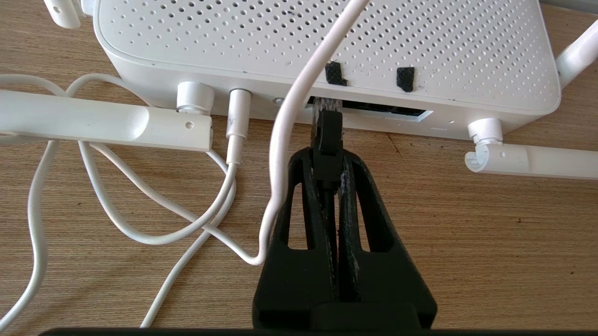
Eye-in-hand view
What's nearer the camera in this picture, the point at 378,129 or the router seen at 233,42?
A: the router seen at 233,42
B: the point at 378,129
A
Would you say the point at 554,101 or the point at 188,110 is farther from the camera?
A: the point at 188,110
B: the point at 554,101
B
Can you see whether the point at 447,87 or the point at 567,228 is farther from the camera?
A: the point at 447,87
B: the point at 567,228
B
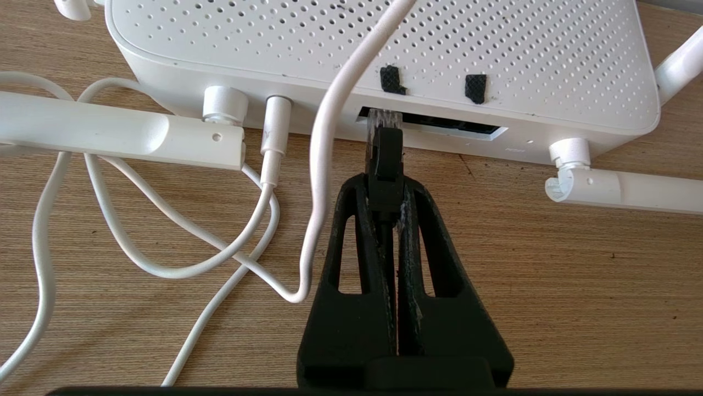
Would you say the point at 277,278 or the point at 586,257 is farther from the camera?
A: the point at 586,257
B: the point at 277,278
A
